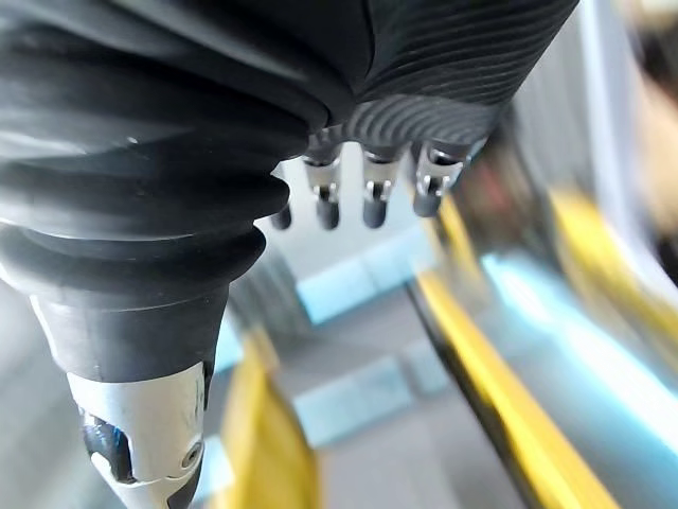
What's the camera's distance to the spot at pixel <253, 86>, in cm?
5.1 cm
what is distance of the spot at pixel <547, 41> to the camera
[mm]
68 mm
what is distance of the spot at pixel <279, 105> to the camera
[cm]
5.8 cm
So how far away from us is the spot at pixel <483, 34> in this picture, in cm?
6.0 cm
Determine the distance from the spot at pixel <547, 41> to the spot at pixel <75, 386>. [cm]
13.1 cm
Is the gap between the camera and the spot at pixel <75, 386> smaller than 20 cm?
yes
